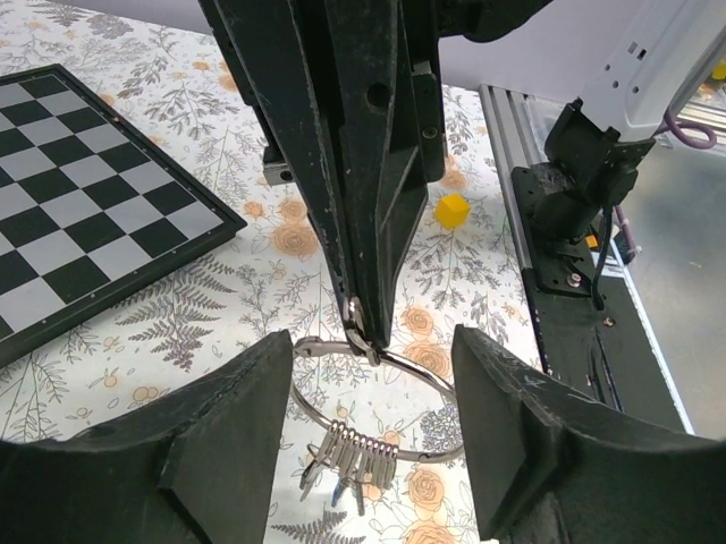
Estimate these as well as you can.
The spot at (20, 74): less than 40 centimeters from camera? no
Tell me how far into the scene the spot at (190, 101) sits, measured from the camera. I need it in centimetres. 58.7 centimeters
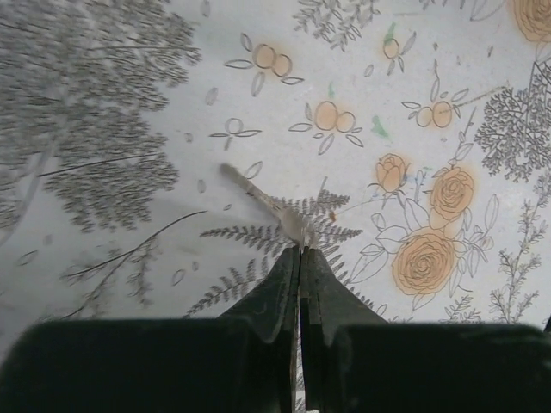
The spot at (431, 245): less than 31 centimeters from camera? yes
Tell me how far into the scene the spot at (47, 218) sits, measured from the camera. I need it in centimetres. 15.7 centimeters
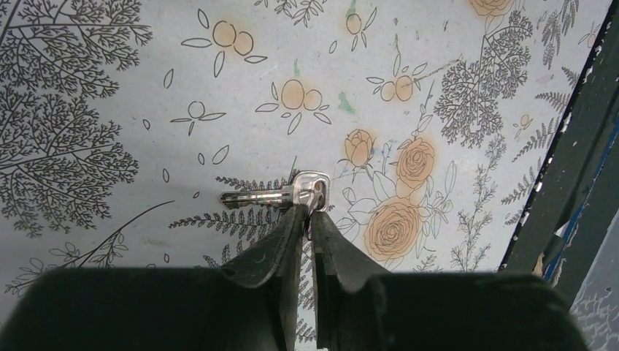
The spot at (21, 148): less than 5 centimeters from camera? no
Tell me how far into the scene the spot at (13, 166) sits, measured from the camera. I need it in centimetres. 10.8 centimeters
